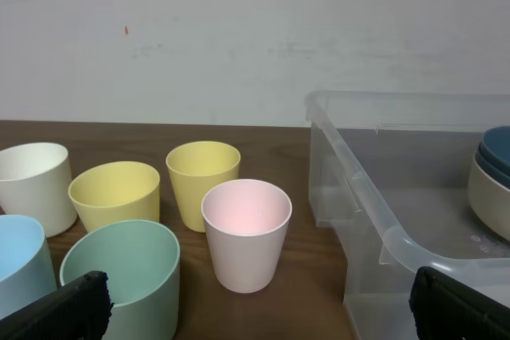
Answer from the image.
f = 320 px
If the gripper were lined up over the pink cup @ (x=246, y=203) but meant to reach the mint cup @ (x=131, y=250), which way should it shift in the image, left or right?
left
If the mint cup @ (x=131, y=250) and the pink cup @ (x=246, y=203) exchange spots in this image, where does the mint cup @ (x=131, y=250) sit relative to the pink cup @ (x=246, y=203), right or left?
right
